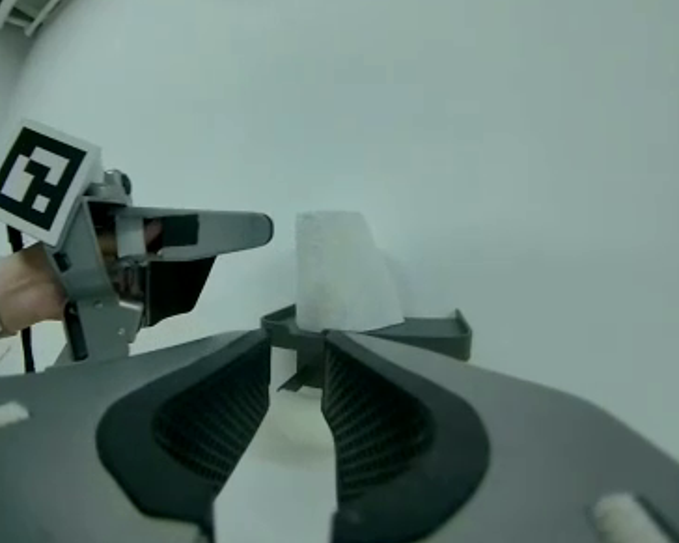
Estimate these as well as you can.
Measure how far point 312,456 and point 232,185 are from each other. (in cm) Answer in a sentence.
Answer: In the real scene, point 312,456 and point 232,185 are separated by 33.0 centimeters, point to point.
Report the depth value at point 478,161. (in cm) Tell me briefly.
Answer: The picture puts point 478,161 at a depth of 24.8 centimeters.
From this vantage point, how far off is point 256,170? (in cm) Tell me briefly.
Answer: The camera's distance to point 256,170 comes out to 31.4 centimeters.
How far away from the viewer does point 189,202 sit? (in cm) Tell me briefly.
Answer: The distance between the lens and point 189,202 is 34.4 centimeters.
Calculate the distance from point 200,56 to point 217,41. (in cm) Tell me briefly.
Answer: distance from point 200,56 to point 217,41 is roughly 3.9 centimeters
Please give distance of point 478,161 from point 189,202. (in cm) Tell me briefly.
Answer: The distance separating point 478,161 and point 189,202 is roughly 35.7 centimeters.
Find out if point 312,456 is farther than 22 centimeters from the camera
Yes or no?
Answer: Yes.
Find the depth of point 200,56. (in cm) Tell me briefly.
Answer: The camera depth at point 200,56 is 33.8 centimeters.
